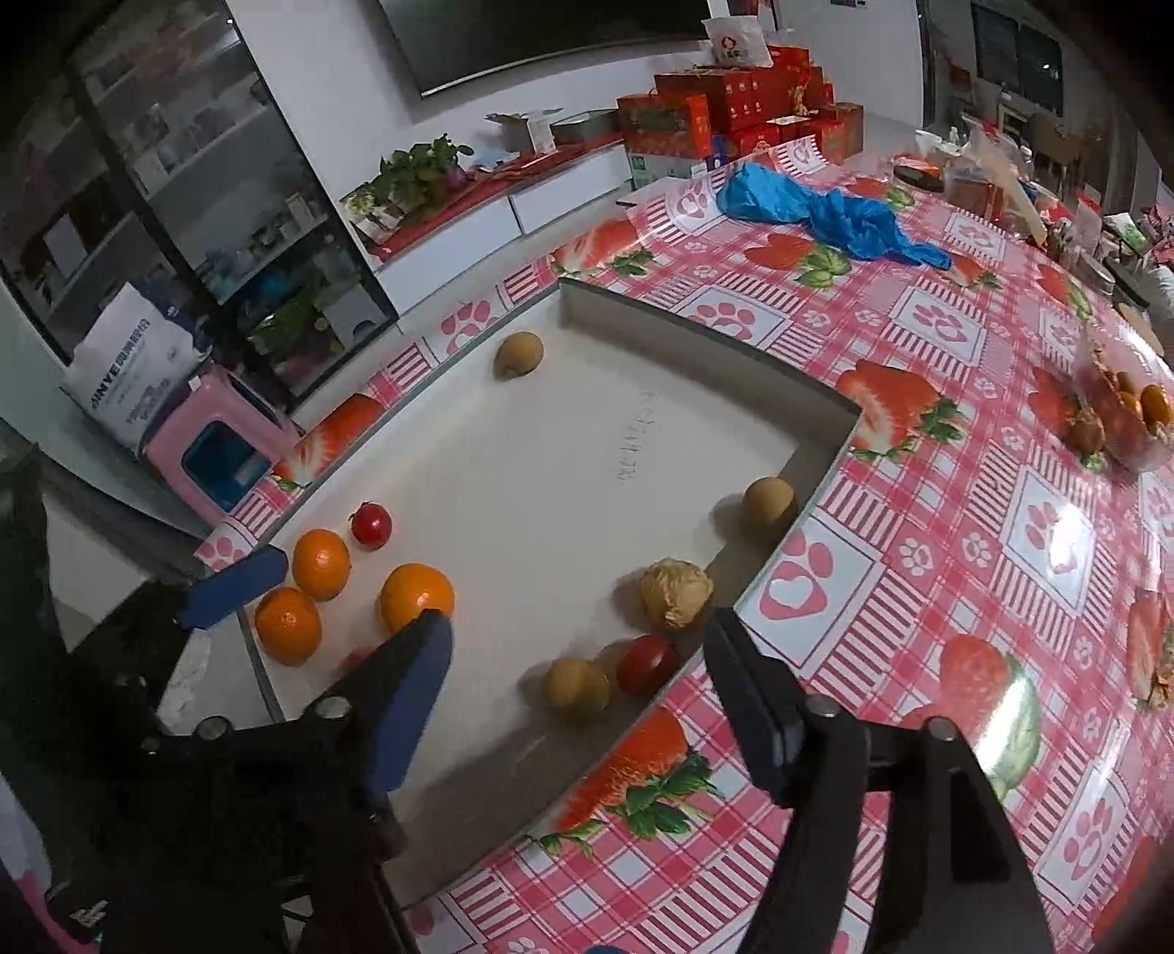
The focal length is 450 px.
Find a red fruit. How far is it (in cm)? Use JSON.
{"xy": [650, 660], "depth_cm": 15.5}
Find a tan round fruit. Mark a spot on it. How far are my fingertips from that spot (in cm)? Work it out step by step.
Where the fingertips would meet: pixel (579, 626), depth ≈ 12.9 cm
Tan round fruit: pixel (519, 352), depth ≈ 26.7 cm
Ahead = object depth - fingertip depth = 26.7 - 12.9 = 13.8 cm
Right of the fingertips ≈ -3.5 cm
Down from the fingertips ≈ -12.9 cm
Distance = sqrt(ahead^2 + right^2 + down^2) = sqrt(13.8^2 + (-3.5)^2 + (-12.9)^2) = 19.2 cm
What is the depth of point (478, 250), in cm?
139.5
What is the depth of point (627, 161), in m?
1.508
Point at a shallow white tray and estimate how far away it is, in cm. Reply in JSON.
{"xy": [548, 485], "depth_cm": 23.0}
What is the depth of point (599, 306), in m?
0.268
